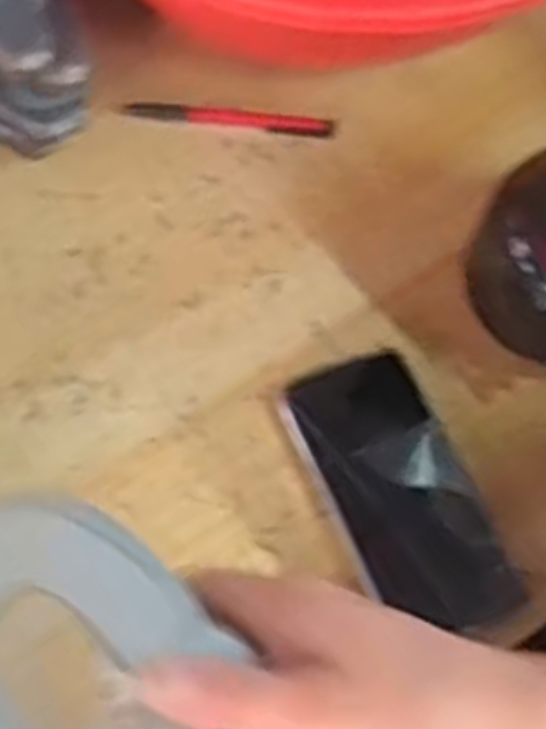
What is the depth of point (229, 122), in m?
0.722
